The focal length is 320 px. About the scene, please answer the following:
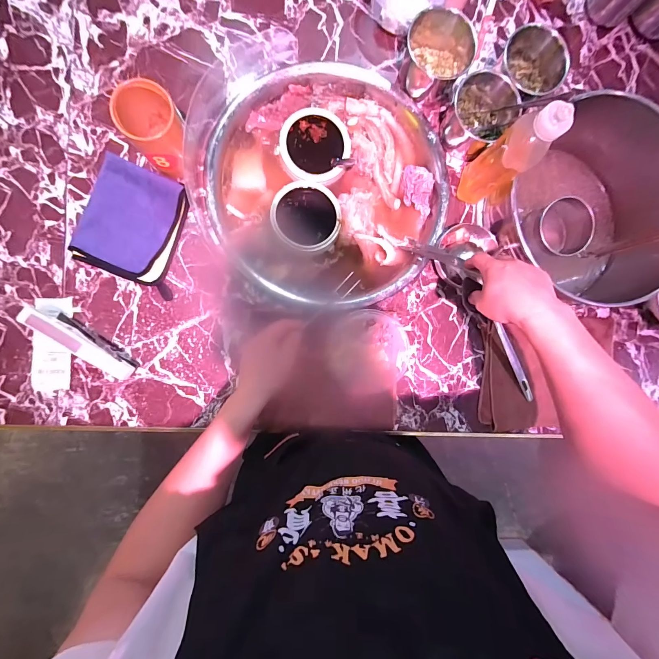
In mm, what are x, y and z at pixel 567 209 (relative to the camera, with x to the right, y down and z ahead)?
(502, -252, 659)

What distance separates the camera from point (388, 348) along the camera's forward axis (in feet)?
1.874

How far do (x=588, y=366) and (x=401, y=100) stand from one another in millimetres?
557

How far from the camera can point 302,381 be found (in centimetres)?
58.0

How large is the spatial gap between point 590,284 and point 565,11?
0.558 metres

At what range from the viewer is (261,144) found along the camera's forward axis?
1.951 ft

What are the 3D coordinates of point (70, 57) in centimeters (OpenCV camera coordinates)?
(-44.4, -46.8, 55.6)

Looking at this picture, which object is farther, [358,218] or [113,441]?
[113,441]

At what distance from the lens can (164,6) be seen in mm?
568

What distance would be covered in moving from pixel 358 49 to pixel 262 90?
0.202 metres

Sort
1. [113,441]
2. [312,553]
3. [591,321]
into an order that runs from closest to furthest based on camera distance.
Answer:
[312,553] < [591,321] < [113,441]

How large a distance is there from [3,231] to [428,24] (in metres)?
0.791

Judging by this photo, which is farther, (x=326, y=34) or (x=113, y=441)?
(x=113, y=441)

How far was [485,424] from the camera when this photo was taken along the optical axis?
2.043 feet

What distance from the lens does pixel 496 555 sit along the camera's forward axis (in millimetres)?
246

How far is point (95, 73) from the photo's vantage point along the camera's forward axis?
56.2 cm

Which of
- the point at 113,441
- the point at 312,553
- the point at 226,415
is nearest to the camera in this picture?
the point at 312,553

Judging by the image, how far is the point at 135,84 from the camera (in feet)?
1.457

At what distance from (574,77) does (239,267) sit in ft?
2.550

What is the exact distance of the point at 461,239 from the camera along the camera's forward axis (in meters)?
0.589

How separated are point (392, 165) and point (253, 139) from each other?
0.266m

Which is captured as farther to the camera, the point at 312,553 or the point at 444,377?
the point at 444,377

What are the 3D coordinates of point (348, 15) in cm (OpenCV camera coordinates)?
(3.8, -58.7, 59.5)
